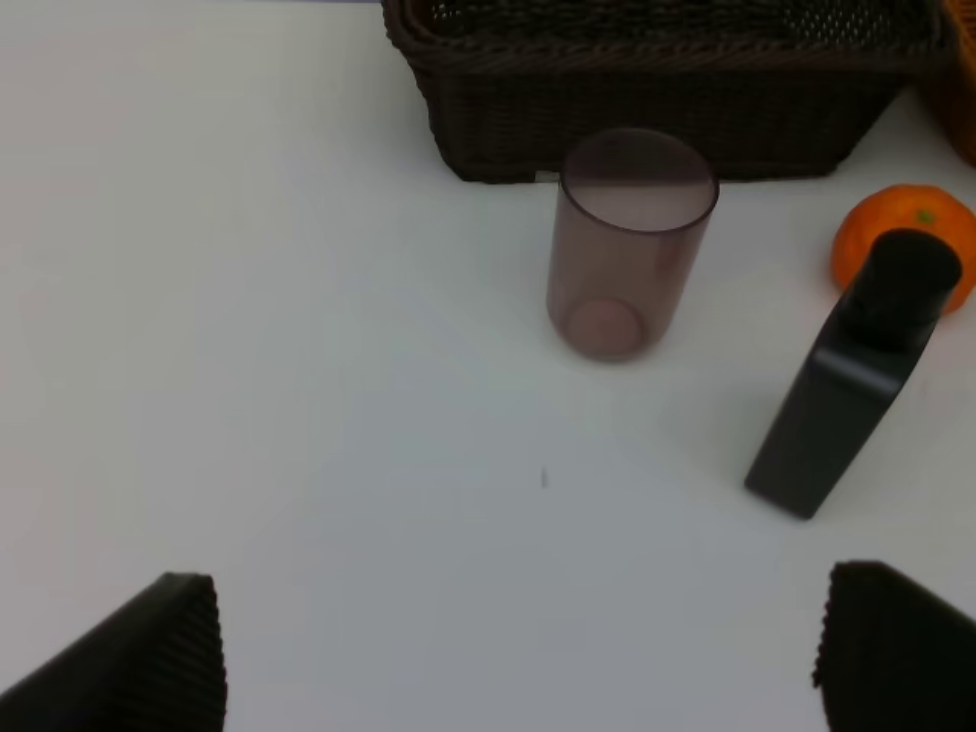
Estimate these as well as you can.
Which way should the end effector shift to line up with the dark basket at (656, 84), left or right?
=> right
Is the cup leftwards compared to the claw? True or false?
=> false
Do we move right or left to line up with the pump bottle?
=> right
How far forward until the jaws are level with the pump bottle in cm?
=> 21cm
depth from camera for the dark basket
I need it in cm.
=> 46cm
How far does the hand have to reach forward to get level with the cup in cm?
=> 27cm
